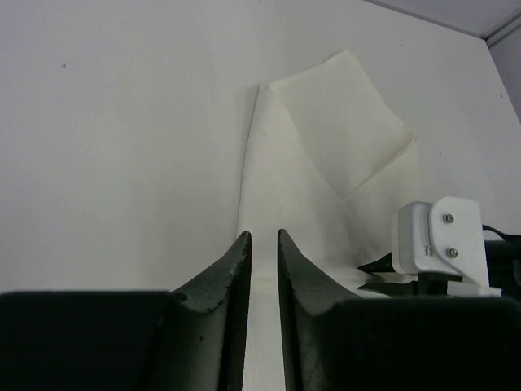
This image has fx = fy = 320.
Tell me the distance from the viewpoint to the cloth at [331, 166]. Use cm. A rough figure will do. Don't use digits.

Thirty-eight centimetres

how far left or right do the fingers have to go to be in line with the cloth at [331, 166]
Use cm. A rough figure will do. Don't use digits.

Eight centimetres right

